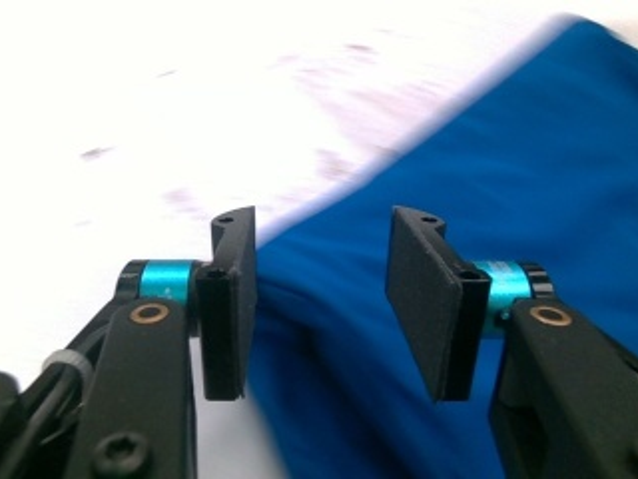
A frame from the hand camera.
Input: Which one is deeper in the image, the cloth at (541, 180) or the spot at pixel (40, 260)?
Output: cloth at (541, 180)
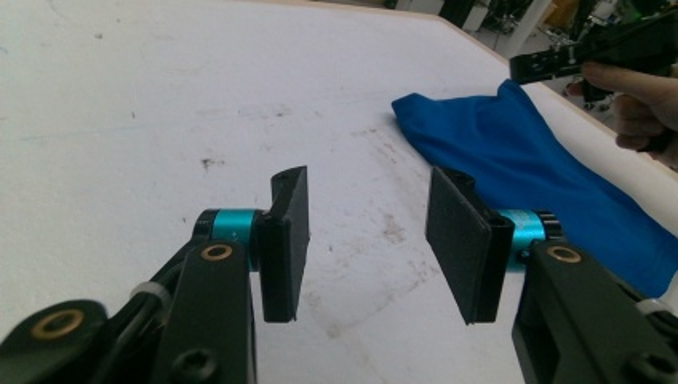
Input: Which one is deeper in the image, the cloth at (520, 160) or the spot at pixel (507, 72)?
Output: spot at pixel (507, 72)
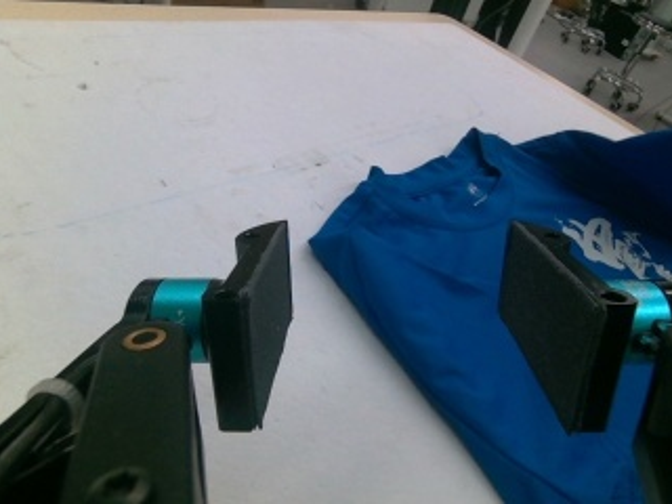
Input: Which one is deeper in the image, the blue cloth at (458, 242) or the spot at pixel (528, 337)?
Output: blue cloth at (458, 242)
